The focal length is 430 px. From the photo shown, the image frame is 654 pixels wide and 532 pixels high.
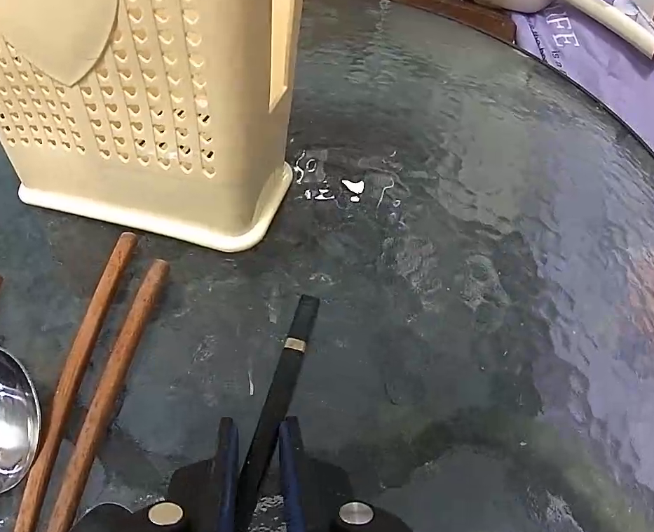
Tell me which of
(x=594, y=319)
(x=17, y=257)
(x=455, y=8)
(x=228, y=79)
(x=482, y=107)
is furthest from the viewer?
(x=455, y=8)

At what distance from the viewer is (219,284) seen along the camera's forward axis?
161 millimetres

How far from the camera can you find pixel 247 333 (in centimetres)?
14.9

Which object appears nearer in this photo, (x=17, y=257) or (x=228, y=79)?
(x=228, y=79)

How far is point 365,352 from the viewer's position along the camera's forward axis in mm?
151

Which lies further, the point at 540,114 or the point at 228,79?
the point at 540,114

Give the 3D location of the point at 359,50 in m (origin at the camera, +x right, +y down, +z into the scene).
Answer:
(0.033, -0.183, 0.334)

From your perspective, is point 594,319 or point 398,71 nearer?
point 594,319

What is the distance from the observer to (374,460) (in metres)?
0.126

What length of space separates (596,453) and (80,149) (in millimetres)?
239

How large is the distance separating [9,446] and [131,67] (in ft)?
0.406

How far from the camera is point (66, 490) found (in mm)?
97

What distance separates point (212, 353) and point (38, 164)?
121mm

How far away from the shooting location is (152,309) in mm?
145

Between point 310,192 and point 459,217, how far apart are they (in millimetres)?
74

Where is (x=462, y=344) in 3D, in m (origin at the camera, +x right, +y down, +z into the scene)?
(0.053, 0.029, 0.159)

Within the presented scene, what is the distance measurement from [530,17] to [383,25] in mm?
340

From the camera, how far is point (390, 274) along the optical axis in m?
0.176

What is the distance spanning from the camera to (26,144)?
0.499ft

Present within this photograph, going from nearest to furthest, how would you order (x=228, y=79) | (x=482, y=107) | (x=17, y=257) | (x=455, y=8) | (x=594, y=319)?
(x=228, y=79) → (x=17, y=257) → (x=594, y=319) → (x=482, y=107) → (x=455, y=8)

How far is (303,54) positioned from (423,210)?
0.619 ft

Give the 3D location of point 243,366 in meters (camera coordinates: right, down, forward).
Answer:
(-0.028, 0.034, 0.141)

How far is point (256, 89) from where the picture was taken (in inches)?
4.93
